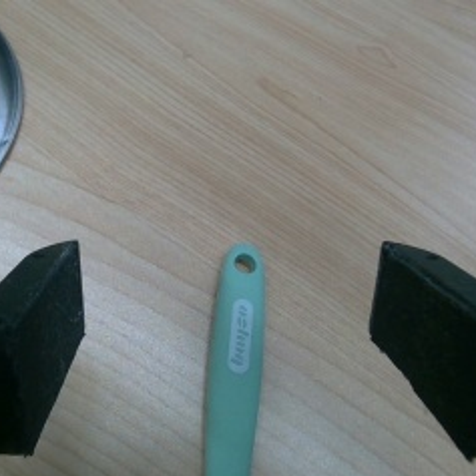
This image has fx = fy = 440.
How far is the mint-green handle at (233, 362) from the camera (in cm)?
14.7
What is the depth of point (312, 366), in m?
0.15
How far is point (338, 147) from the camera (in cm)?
19.4
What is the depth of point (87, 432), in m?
0.13
